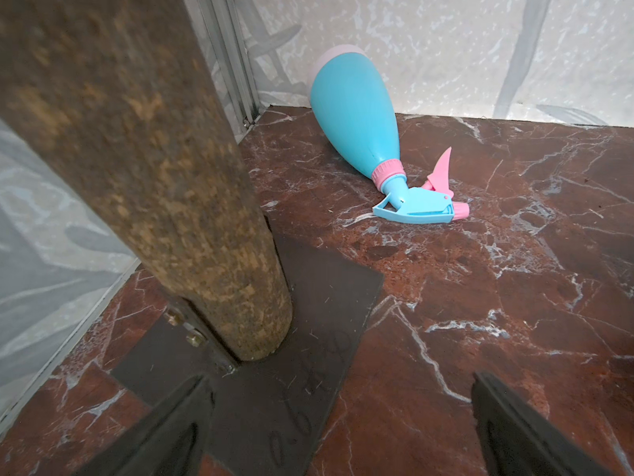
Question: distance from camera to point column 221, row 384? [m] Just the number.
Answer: 0.175

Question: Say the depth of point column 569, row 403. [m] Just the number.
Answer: 0.143

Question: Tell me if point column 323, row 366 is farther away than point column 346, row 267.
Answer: No

